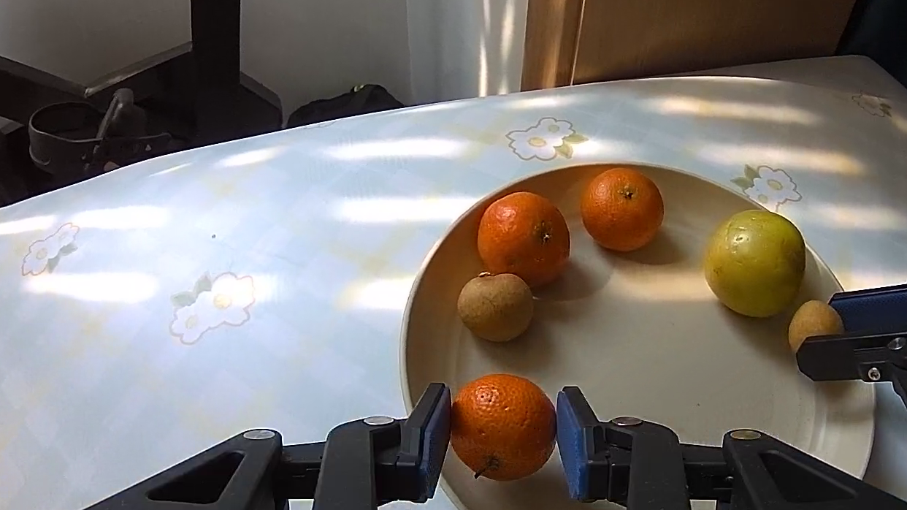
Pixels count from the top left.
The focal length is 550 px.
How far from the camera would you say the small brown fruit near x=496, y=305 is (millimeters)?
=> 207 millimeters.
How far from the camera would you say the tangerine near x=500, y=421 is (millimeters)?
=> 146 millimeters.
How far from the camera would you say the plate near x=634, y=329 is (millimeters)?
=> 230 millimeters.
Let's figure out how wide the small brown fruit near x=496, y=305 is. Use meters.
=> 0.030 meters.
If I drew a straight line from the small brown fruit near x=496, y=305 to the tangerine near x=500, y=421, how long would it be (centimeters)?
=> 6.7 centimeters.
